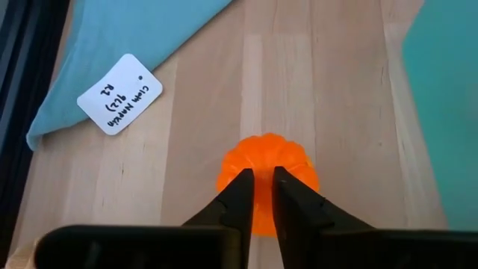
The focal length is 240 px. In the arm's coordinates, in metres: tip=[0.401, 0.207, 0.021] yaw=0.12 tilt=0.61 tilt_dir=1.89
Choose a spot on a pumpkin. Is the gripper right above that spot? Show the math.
Pumpkin: pixel (263, 152)
Spot straight below the gripper: (266, 183)
Gap right in the image ≈ 0.000 m
Gap up in the image ≈ 0.013 m
Image right, in the arm's axes = (cos(yaw), sin(yaw)) = (cos(0.12), sin(0.12)) = (0.993, 0.120)
Image up, in the arm's axes = (-sin(yaw), cos(yaw)) = (-0.120, 0.993)
Move = gap right · image right + gap up · image up = 0.000 · (0.993, 0.120) + 0.013 · (-0.120, 0.993) = (-0.002, 0.013) m
Target = tip + move = (0.401, 0.207) + (-0.002, 0.013) = (0.399, 0.220) m
Length of the move = √((-0.002)² + 0.013²) = 0.013 m
Lined up (within 0.02 m)? 0.013 < 0.02, so yes
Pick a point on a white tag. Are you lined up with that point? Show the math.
White tag: pixel (113, 101)
Spot straight below the gripper: (266, 183)
Gap right in the image ≈ -0.101 m
Gap up in the image ≈ 0.055 m
Image right, in the arm's axes = (cos(yaw), sin(yaw)) = (cos(0.12), sin(0.12)) = (0.993, 0.120)
Image up, in the arm's axes = (-sin(yaw), cos(yaw)) = (-0.120, 0.993)
Move = gap right · image right + gap up · image up = -0.101 · (0.993, 0.120) + 0.055 · (-0.120, 0.993) = (-0.107, 0.042) m
Target = tip + move = (0.401, 0.207) + (-0.107, 0.042) = (0.294, 0.249) m
Length of the move = √((-0.107)² + 0.042²) = 0.115 m
Lined up (within 0.02 m)? 0.115 ≥ 0.02, so no
